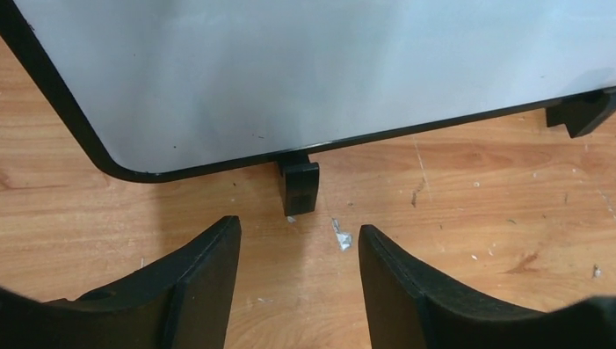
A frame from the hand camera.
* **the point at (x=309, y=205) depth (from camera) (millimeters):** 156
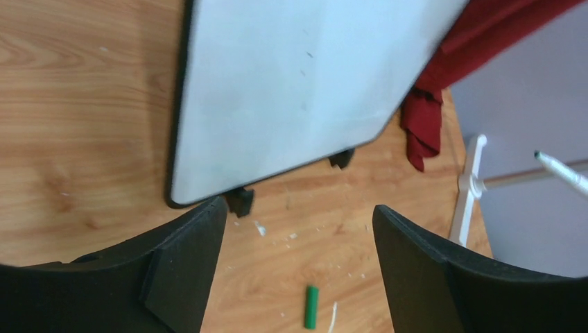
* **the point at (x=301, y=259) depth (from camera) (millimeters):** 327
